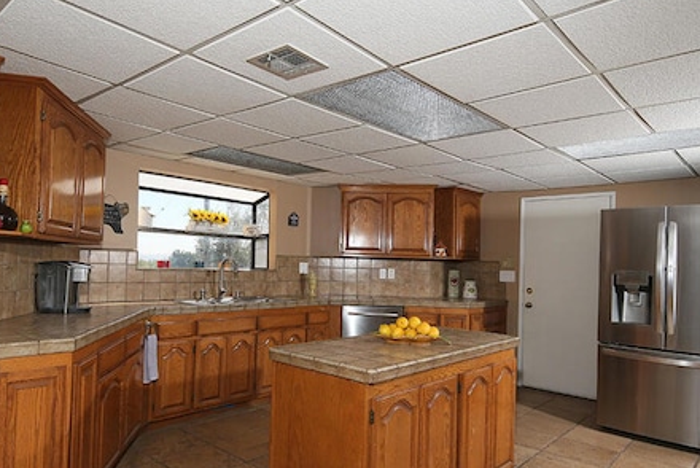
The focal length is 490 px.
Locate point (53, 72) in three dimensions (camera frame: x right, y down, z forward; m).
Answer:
(-1.47, -0.79, 2.41)

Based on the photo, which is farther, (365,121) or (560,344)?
(560,344)

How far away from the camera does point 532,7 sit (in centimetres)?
184

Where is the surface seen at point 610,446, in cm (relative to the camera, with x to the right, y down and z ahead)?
(193, 160, 368)

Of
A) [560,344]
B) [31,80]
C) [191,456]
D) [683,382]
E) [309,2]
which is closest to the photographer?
[309,2]

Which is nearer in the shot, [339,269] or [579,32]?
[579,32]

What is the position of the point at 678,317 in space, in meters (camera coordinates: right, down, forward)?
(2.43, 0.63, 3.78)

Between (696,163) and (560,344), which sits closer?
(696,163)

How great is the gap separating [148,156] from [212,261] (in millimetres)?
1157

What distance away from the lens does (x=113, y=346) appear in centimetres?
270

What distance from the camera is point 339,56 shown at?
7.37ft

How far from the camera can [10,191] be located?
2.41 meters

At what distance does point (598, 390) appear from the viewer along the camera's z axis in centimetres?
409

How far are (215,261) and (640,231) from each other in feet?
12.1

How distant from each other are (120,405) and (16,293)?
925mm

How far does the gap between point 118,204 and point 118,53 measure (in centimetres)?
206

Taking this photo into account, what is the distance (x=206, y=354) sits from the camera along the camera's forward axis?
3862 millimetres

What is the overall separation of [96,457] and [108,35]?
207 cm

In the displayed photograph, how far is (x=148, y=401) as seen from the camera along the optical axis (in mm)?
3506

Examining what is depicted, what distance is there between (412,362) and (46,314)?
2.34m

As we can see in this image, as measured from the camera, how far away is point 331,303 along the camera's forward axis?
16.3ft

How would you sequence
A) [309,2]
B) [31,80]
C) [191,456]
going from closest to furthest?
[309,2], [31,80], [191,456]

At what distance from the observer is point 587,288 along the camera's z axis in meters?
5.19
